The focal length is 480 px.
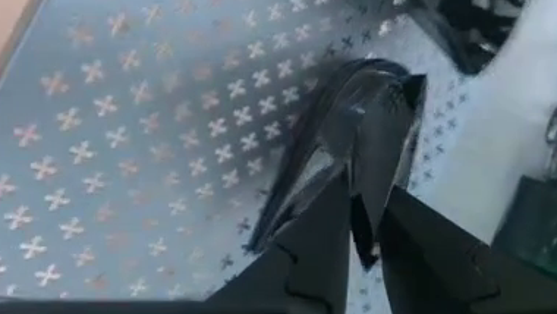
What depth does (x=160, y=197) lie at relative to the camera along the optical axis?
173 millimetres

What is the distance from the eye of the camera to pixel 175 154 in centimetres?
17.1

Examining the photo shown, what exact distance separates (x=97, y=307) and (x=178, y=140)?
135 millimetres

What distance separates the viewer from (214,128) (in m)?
0.177

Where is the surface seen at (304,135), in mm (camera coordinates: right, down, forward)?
(11, -9, 201)

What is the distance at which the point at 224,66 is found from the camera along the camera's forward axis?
17.2 cm

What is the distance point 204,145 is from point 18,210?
61mm

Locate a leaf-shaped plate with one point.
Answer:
(351, 150)

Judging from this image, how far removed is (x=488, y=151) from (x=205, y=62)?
233.8cm

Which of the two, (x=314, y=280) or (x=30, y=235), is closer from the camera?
(x=314, y=280)

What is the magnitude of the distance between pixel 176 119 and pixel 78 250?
0.052 m

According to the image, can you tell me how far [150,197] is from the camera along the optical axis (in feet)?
0.559

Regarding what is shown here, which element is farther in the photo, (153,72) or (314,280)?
(153,72)

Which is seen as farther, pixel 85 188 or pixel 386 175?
pixel 85 188

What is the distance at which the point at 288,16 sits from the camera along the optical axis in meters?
0.181

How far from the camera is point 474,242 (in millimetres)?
74

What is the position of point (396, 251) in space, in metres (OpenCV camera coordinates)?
(0.022, 0.018, 0.089)

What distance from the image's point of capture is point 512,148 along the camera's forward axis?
2.389 metres
